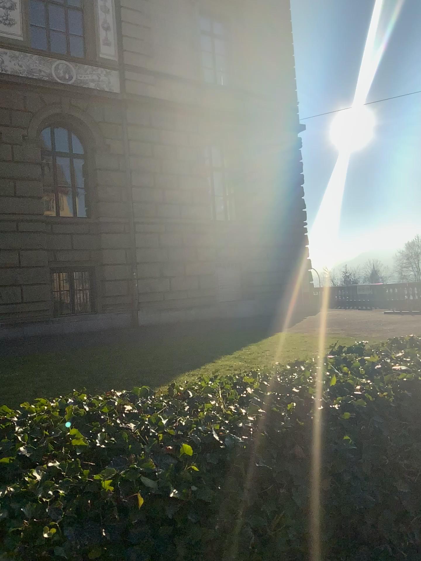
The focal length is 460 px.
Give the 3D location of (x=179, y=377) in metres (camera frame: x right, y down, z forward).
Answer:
(-0.14, 0.47, 2.13)

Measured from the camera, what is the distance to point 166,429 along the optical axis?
1.49 meters

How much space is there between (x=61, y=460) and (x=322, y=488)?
0.79 meters

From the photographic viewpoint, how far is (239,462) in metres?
1.40

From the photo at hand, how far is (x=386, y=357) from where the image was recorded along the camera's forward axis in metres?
2.30

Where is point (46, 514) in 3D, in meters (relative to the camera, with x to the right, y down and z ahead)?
(-0.38, 0.56, 1.08)

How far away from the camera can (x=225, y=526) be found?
120 centimetres

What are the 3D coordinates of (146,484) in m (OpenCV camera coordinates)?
(-0.17, 0.55, 1.23)

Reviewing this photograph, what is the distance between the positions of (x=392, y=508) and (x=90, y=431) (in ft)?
3.35

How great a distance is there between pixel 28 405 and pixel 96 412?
250 millimetres

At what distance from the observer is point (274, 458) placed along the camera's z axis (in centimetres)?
148

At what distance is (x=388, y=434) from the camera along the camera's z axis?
1703 millimetres

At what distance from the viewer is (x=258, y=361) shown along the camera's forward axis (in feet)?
8.09

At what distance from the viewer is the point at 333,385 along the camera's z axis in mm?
1876

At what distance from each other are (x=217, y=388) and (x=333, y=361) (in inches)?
28.2

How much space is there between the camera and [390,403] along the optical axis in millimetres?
1814
